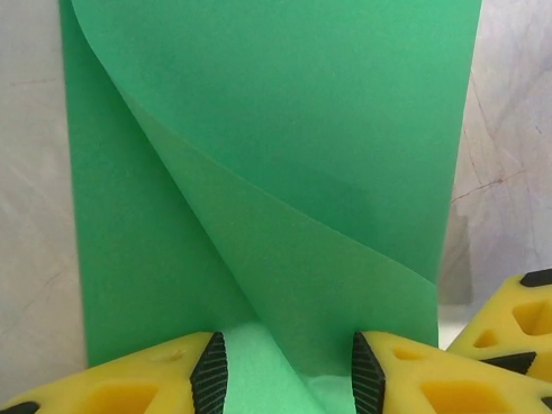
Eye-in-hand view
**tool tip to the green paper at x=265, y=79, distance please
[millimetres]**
57

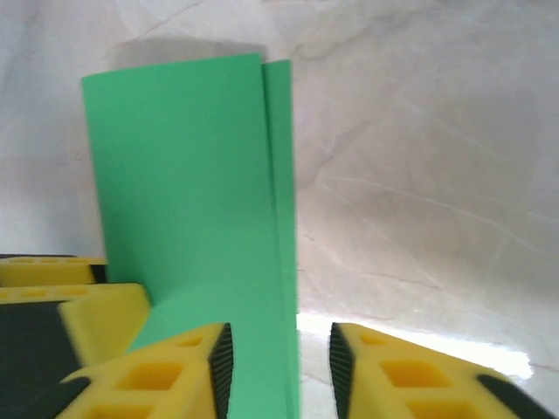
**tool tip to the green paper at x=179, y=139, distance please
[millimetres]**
88

